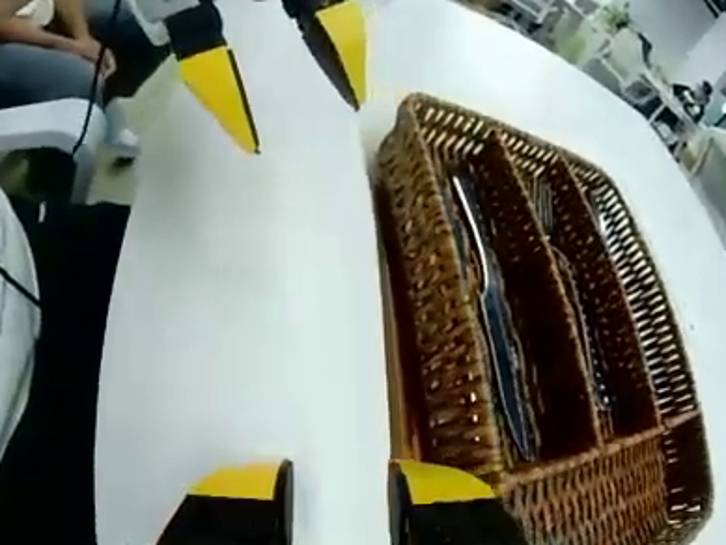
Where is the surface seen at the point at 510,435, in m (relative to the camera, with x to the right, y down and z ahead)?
(0.086, 0.092, 0.203)

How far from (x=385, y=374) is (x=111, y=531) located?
0.155 metres

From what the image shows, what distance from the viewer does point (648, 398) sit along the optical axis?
0.698 feet

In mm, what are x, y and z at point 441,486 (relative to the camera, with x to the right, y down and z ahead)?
(21, 55, 91)

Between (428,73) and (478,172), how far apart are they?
180 millimetres

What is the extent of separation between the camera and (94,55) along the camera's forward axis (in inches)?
22.55

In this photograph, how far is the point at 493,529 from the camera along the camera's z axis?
0.234ft

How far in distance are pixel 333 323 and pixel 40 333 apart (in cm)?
22.7

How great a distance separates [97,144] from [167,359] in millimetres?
323

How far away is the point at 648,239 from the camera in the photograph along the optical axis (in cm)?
43.9

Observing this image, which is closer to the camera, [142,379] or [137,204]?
[142,379]

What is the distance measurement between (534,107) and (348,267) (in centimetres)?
42.7

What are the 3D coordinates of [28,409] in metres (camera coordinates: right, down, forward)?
(-0.238, 0.095, 0.195)

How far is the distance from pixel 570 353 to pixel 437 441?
9.3 centimetres

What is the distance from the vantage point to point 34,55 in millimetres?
421

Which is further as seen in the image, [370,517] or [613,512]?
[613,512]

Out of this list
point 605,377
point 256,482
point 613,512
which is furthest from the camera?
point 605,377

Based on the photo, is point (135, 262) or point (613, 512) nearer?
point (135, 262)

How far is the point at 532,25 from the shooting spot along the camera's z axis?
3070mm

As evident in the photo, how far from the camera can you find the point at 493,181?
28.5cm

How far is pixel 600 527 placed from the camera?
0.188 metres

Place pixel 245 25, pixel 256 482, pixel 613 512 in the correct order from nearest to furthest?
pixel 256 482 → pixel 613 512 → pixel 245 25

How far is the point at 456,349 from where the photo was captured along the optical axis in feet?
0.588
